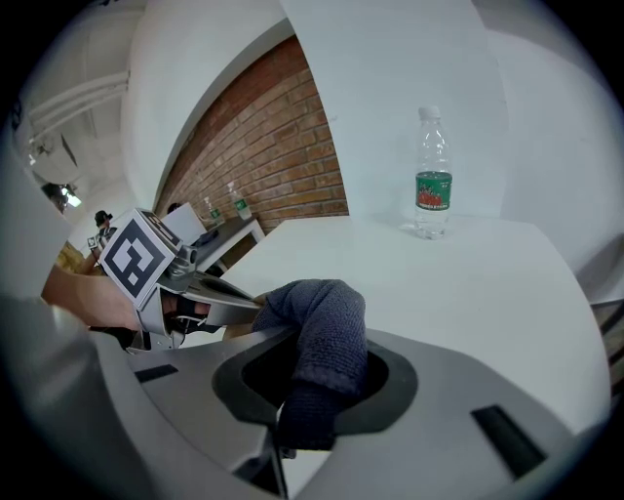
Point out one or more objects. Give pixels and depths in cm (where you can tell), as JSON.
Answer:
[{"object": "cloth", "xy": [322, 337], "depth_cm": 6.9}, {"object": "clear plastic water bottle", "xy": [431, 177]}]

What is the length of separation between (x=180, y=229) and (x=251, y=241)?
48.2cm

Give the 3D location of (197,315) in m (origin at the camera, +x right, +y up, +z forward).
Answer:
(-0.124, -0.070, 0.124)

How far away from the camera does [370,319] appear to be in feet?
0.558

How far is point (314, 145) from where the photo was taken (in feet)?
1.625

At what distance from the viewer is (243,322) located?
0.509 feet

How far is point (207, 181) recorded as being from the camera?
2.881 ft

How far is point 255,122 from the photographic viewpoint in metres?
0.505

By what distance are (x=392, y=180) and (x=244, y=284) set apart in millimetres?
414

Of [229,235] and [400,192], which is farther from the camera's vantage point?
[229,235]

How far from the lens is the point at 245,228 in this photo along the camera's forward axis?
0.792 metres

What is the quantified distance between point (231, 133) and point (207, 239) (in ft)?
1.929

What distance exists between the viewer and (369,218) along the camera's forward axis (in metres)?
0.373

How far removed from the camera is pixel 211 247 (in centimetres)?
66.6

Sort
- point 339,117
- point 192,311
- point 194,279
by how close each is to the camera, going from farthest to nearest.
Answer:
point 339,117 → point 194,279 → point 192,311

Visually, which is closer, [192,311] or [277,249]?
[192,311]

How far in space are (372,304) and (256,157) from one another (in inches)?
30.10

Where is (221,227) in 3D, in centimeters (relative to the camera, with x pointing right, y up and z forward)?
(-64.3, 15.4, 91.5)
